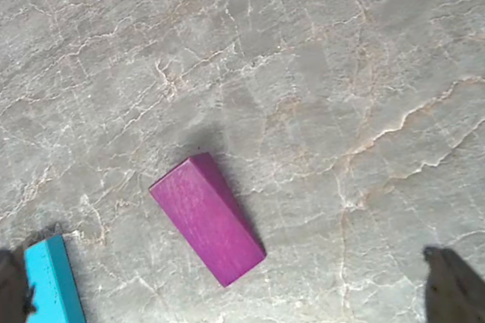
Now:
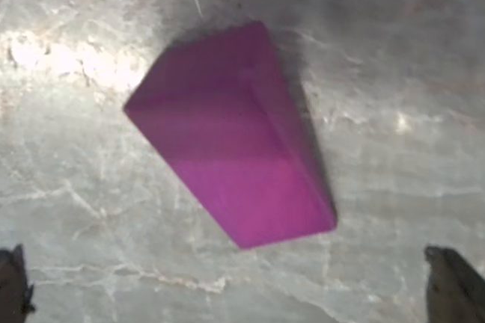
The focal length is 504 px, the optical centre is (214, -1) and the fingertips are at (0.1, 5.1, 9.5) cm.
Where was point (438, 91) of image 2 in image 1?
[287, 165]
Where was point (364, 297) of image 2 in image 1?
[294, 304]
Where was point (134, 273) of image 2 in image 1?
out of view
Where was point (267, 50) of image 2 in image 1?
[207, 160]
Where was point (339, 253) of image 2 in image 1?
[273, 276]
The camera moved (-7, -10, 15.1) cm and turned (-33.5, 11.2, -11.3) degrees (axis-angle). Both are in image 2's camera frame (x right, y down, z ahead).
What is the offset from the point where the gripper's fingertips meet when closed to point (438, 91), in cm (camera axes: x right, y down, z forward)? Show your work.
In image 1: (287, 165)
Lens distortion: small
Without the rotation = (287, 165) rotated by (33.5, -11.2, 11.3) degrees = (182, -137)
Parallax in x = 182 − 438 = -256 px
Pixels from centre = 182 − 214 = -32 px
Depth = (focal length × move right − pixels from centre × move ahead) / parallax = (504 × (-7) − (-32) × 15.1) / (-256) = (-3528 − (-483.2)) / (-256) = -3044.8 / (-256) = 11.9 cm
Right of the camera ≈ 5.3 cm
Down from the camera ≈ 2.0 cm
Offset = (right, down, depth) − fingertips = (5.3, 2.0, 11.9) − (0.1, 5.1, 9.5) = (5.2, -3.1, 2.4) cm
Is that point where the fingertips would close? no
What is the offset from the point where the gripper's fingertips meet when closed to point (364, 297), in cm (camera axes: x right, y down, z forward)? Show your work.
In image 1: (294, 304)
Lens distortion: small
Without the rotation = (294, 304) rotated by (33.5, -11.2, 11.3) degrees = (163, -22)
Parallax in y = -22 − 297 = -319 px
Pixels from centre = -22 − (-1) = -21 px
Depth = (focal length × move down − pixels from centre × move ahead) / parallax = (504 × (-10) − (-21) × 15.1) / (-319) = (-5040 − (-317.1)) / (-319) = -4722.9 / (-319) = 14.8 cm
Right of the camera ≈ 4.4 cm
Down from the camera ≈ 8.2 cm
Offset = (right, down, depth) − fingertips = (4.4, 8.2, 14.8) − (0.1, 5.1, 9.5) = (4.3, 3.1, 5.3) cm
Is that point where the fingertips would close? no
